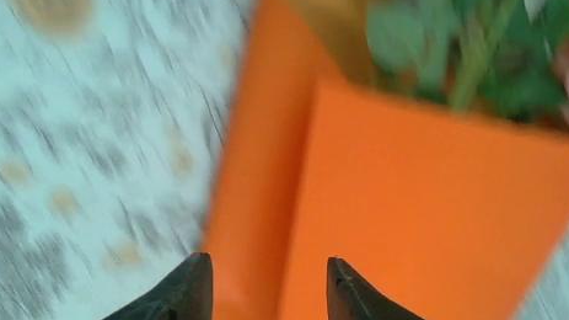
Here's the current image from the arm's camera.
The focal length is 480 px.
Question: distance camera the flowers at (514, 19)
Use cm. Just the number.
Answer: 29.5

Question: left or right to line up w/ the flowers at (514, 19)?
Answer: right

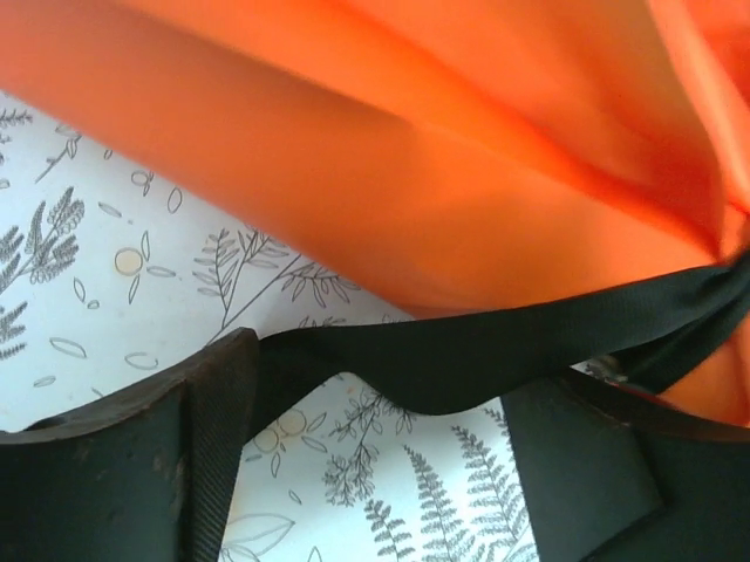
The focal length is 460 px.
Question: distance camera the paper at (410, 176)
Use cm. Just the number.
Answer: 11.2

Question: left or right to line up w/ the ribbon at (469, 357)?
Answer: right

